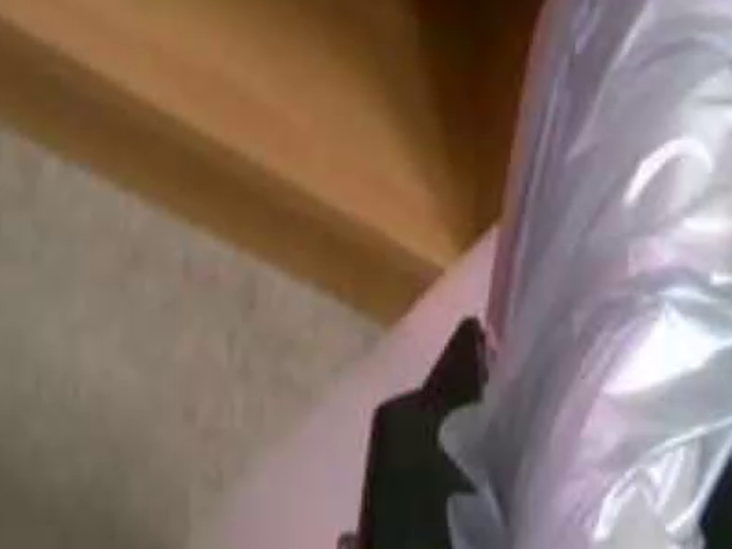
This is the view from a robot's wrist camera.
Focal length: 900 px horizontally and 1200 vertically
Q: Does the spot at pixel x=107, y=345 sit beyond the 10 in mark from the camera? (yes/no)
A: yes
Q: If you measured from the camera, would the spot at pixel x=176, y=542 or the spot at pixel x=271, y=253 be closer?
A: the spot at pixel x=176, y=542
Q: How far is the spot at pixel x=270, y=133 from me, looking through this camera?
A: 17.9 in
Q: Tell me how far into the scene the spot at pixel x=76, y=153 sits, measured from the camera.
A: 18.2 in
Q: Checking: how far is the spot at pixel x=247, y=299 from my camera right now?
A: 19.3 in
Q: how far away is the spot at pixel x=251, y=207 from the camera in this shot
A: 18.7 in
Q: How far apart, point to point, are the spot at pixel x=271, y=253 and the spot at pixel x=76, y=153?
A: 4.1 in
